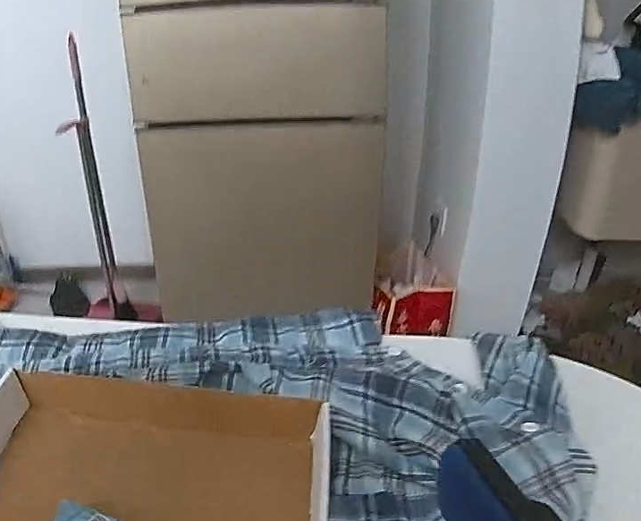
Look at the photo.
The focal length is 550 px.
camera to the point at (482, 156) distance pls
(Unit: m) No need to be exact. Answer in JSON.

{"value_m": 1.26}

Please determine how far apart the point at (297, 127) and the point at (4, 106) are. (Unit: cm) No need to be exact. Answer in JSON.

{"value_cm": 102}

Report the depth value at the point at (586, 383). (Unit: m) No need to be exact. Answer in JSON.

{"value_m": 0.46}

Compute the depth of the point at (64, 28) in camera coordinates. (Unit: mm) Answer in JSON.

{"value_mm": 1371}

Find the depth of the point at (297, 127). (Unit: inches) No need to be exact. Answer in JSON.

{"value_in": 44}

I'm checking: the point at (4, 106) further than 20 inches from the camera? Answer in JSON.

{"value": true}

